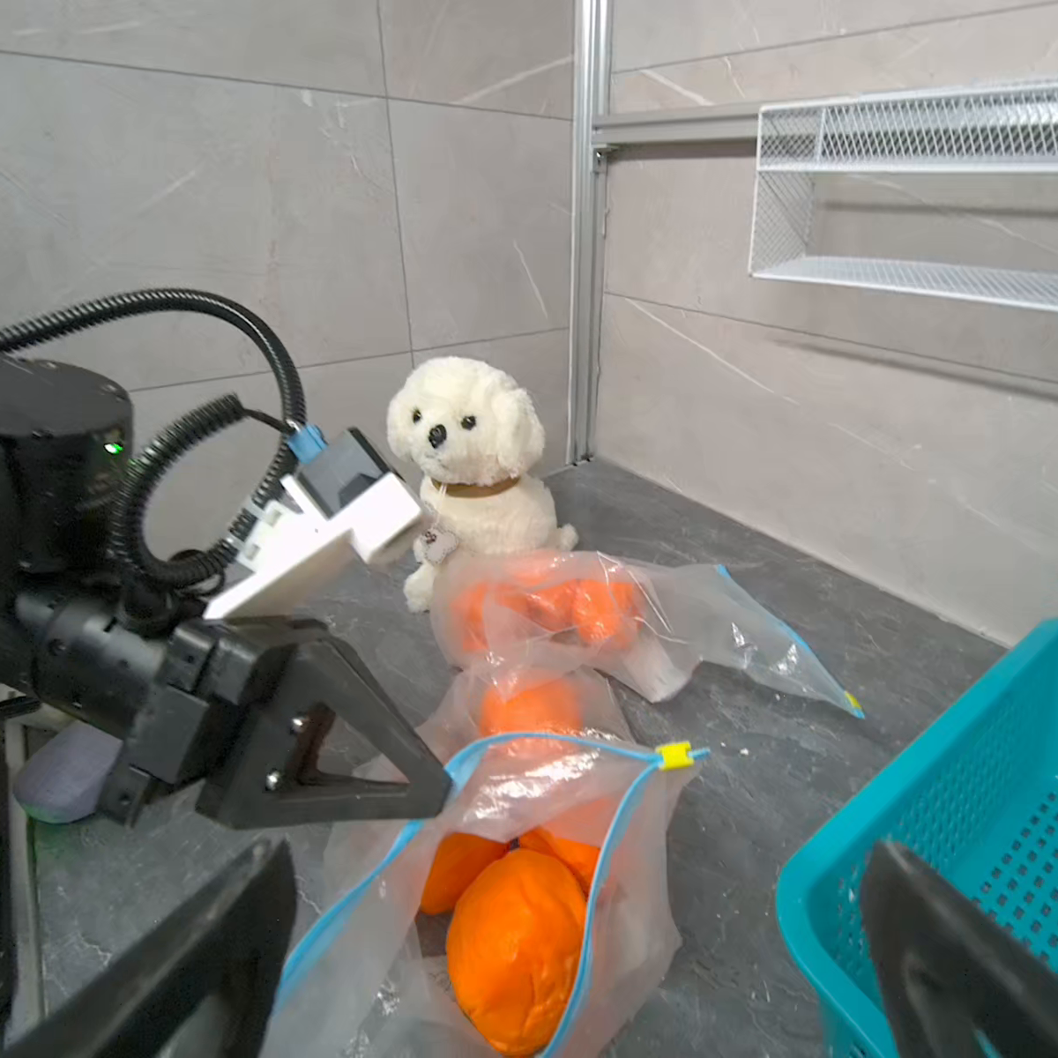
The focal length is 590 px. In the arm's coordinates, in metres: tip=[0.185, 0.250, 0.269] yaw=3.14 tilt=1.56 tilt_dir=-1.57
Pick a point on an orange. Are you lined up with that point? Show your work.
Orange: at (515, 931)
Where the gripper would land if lowered straight down: below the picture
Offset right in the picture: about -0.028 m
Offset up in the picture: about 0.104 m
Picture right, in the arm's axes = (cos(yaw), sin(yaw)) = (cos(3.14), sin(3.14)) = (-1.000, 0.002)
Picture up, in the arm's axes = (-sin(yaw), cos(yaw)) = (-0.002, -1.000)
Move = offset right * picture right + offset up * picture up = -0.028 * (-1.000, 0.002) + 0.104 * (-0.002, -1.000) = (0.028, -0.104) m
New position = tip + move = (0.185, 0.250) + (0.028, -0.104) = (0.213, 0.146) m
Length of the move = sqrt(0.028^2 + (-0.104)^2) = 0.108 m
Lined up (within 0.02 m)? 0.108 >= 0.02, so no
